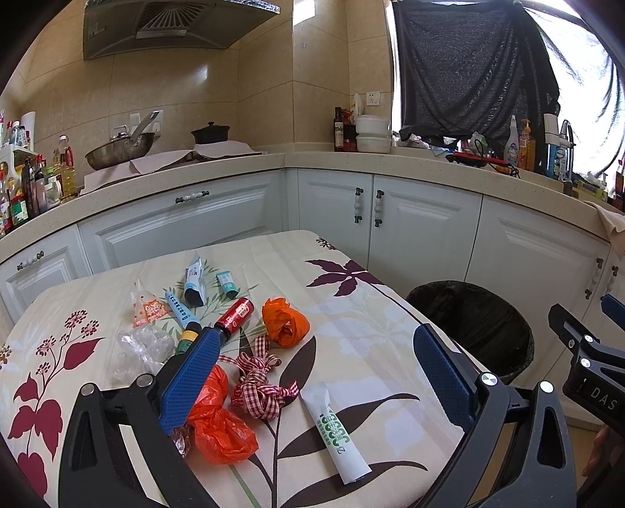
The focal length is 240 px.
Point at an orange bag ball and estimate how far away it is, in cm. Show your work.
Position in the image: (284, 320)
Edge pixels: (265, 327), (305, 315)
Size in pixels = √((305 − 265)² + (327 − 315)²) = 42 px
Real size ≈ 4.2 cm
Depth = focal length × real size / size in pixels = 240 × 4.2 / 42 = 24.0 cm
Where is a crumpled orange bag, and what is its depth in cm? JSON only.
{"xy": [218, 421], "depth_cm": 12.7}
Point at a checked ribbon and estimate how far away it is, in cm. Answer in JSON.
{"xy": [259, 381], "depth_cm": 17.3}
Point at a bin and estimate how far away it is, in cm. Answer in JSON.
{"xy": [475, 322], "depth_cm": 43.4}
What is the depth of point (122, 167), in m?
0.583
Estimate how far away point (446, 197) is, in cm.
56.4
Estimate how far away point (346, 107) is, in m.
1.144
